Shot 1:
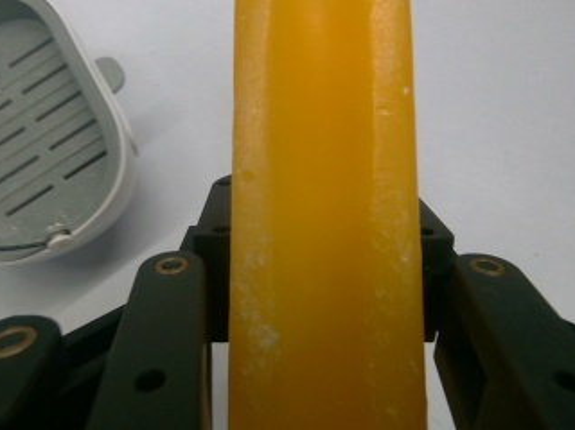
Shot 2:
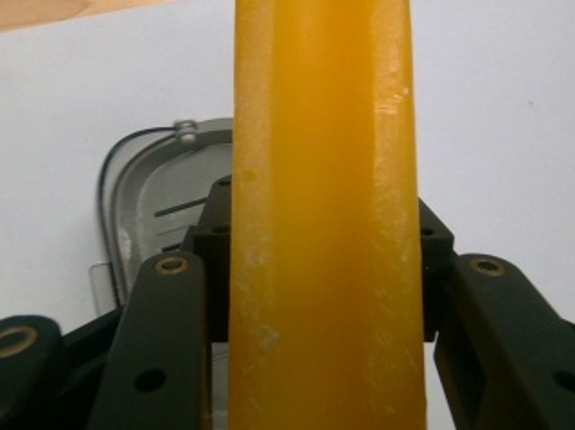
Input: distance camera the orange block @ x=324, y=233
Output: 7 cm.
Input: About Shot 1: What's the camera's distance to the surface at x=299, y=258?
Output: 7 cm.
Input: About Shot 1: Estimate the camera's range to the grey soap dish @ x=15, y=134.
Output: 18 cm.
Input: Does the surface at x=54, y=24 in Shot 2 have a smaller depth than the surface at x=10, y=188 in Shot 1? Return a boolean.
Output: False
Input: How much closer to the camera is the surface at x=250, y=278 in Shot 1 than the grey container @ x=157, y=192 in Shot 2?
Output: 10 cm.
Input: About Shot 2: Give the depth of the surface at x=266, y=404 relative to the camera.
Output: 7 cm.
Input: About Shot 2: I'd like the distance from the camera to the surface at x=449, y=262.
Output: 8 cm.
